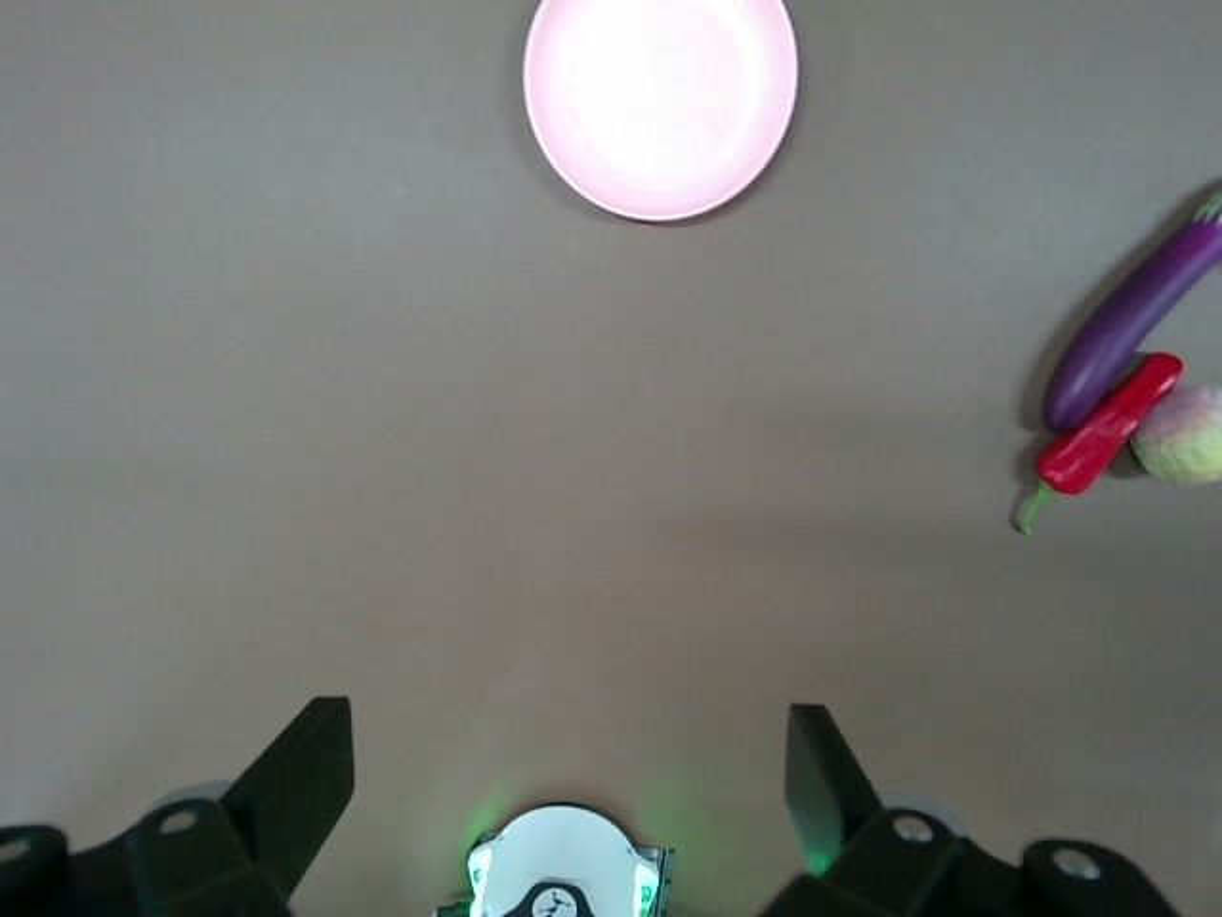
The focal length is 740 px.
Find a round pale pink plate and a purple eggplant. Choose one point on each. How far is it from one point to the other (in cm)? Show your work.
Round pale pink plate: pixel (659, 100), depth ≈ 55.2 cm
Purple eggplant: pixel (1127, 316), depth ≈ 55.1 cm
Difference across the image ≈ 38.7 cm
Depth difference = 55.2 - 55.1 = 0.1 cm
Total distance = √(difference across the image² + depth difference²) = √(38.7² + 0.1²) = 38.7 cm
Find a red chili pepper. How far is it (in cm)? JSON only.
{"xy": [1075, 457], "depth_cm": 58.8}
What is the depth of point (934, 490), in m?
0.628
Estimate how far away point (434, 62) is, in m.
0.563
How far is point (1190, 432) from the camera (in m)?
0.553
